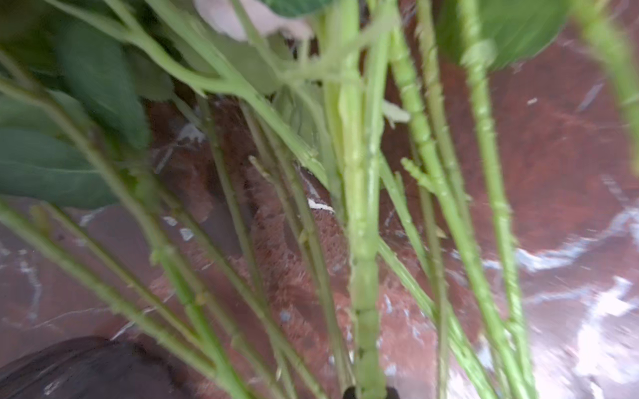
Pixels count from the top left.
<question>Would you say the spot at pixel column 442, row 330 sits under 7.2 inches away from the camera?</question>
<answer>yep</answer>
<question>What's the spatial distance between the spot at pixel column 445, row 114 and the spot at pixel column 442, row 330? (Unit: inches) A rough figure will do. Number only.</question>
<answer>3</answer>
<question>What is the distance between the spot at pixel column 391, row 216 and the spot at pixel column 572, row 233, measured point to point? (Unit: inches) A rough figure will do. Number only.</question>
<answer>3</answer>
